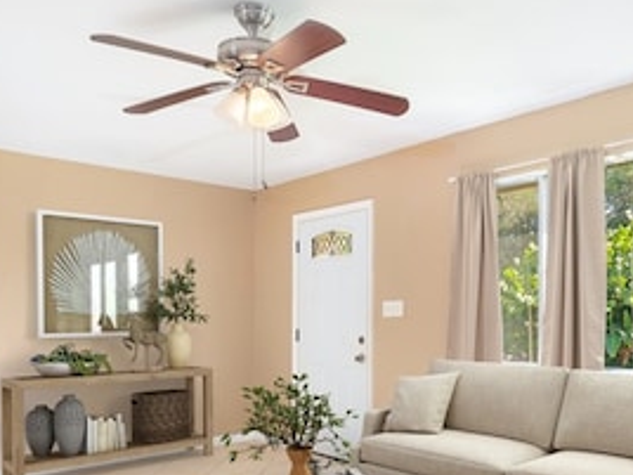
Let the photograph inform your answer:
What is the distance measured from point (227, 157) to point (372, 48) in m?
2.26

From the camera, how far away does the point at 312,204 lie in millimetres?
5613

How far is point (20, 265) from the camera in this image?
16.2 ft

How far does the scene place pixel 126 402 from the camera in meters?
5.25

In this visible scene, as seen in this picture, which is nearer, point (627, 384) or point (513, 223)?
point (627, 384)

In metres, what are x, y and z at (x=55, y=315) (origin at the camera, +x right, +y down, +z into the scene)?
(-1.96, 0.63, 4.99)

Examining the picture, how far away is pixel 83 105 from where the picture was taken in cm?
401

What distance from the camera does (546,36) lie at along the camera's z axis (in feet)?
9.69

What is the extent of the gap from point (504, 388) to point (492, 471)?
0.71 meters

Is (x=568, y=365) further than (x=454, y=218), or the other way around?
(x=454, y=218)

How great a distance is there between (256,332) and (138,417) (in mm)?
1415

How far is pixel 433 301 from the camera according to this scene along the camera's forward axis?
14.6ft

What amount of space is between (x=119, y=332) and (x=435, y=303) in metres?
2.60

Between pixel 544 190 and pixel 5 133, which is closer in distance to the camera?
pixel 544 190

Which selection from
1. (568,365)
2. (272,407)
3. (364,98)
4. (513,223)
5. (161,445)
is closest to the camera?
(272,407)

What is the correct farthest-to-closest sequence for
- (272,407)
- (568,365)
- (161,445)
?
(161,445) → (568,365) → (272,407)

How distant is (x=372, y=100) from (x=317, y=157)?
240 centimetres

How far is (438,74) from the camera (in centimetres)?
343

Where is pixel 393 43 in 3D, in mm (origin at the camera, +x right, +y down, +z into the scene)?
(379, -884, 3069)

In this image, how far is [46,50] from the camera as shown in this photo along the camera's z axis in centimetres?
327

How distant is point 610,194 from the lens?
357 cm

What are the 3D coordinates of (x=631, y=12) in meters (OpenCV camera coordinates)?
(1.35, -0.94, 2.70)

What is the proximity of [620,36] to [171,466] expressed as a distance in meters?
4.20
